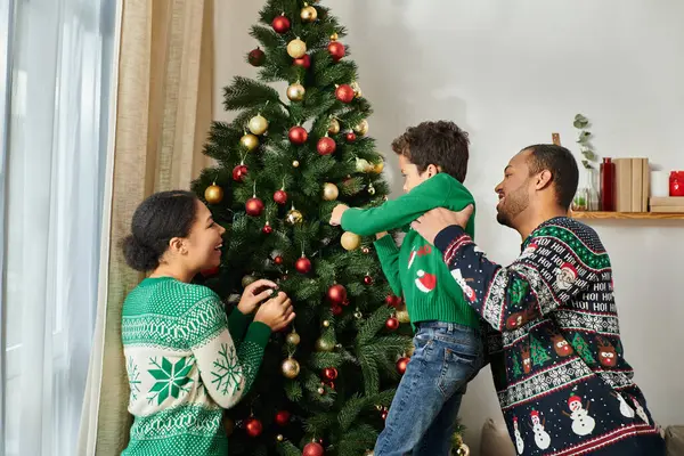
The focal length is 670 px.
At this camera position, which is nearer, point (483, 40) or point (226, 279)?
point (226, 279)

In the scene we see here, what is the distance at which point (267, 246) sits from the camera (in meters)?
2.08

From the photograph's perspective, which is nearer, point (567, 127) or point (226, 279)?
point (226, 279)

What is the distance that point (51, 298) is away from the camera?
1830mm

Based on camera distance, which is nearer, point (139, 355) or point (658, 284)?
point (139, 355)

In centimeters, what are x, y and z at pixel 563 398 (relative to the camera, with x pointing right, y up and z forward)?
(51, -39, 153)

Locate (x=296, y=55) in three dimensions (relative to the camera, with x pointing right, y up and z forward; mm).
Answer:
(-144, 552, 2141)

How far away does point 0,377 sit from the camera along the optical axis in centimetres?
157

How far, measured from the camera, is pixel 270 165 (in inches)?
82.9

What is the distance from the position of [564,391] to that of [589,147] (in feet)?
6.68

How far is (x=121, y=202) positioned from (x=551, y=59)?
89.3 inches

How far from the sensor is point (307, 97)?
2.16m

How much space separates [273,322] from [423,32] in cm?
194

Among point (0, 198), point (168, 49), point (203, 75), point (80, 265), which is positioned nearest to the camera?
point (0, 198)

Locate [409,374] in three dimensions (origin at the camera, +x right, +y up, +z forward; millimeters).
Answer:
(182, -392, 1793)

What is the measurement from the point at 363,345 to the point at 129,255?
744 millimetres

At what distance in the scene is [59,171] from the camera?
187cm

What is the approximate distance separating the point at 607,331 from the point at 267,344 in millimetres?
985

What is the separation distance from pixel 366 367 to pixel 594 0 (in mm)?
2293

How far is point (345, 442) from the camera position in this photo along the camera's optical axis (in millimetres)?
2018

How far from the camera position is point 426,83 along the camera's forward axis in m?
3.30

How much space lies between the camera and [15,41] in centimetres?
164

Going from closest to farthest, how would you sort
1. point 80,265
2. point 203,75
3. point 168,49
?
1. point 80,265
2. point 168,49
3. point 203,75
